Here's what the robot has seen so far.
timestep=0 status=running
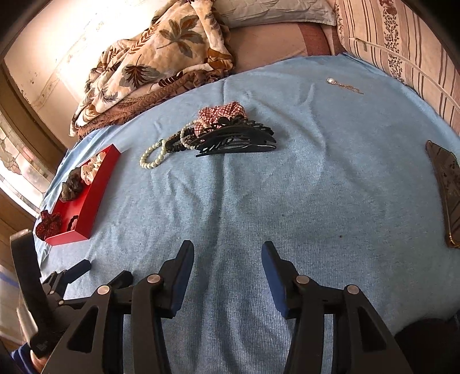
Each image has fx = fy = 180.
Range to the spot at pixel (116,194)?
28.2 centimeters

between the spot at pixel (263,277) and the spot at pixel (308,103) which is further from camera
the spot at pixel (308,103)

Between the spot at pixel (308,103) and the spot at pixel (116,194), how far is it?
37.4 centimeters

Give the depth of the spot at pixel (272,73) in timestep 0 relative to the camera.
35.5 centimeters

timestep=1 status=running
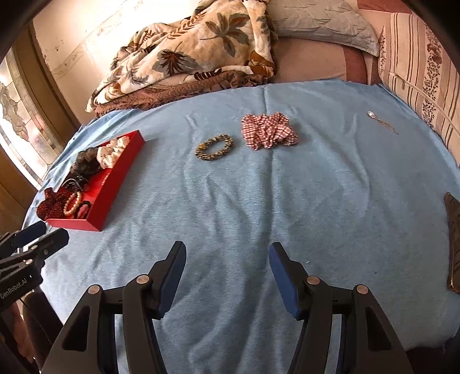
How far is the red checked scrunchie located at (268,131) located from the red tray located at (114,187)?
27.4 centimeters

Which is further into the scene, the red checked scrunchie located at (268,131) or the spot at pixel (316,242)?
the red checked scrunchie located at (268,131)

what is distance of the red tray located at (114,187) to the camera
27.0 centimeters

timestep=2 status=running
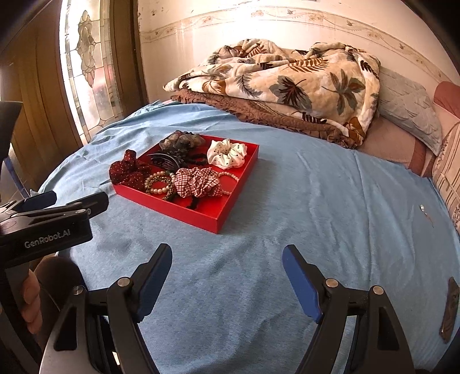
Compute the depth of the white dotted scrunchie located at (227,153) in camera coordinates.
38.6 centimeters

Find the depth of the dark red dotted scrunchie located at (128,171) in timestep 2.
30.4 centimeters

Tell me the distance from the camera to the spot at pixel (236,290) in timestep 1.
14.6 centimeters

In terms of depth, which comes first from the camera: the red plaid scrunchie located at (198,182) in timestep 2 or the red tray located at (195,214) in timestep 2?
the red tray

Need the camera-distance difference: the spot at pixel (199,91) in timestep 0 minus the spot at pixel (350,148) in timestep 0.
25.7 centimeters

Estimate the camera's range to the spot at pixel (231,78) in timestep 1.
44.4 centimeters

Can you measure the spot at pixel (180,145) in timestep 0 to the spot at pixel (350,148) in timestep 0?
25.0 centimeters

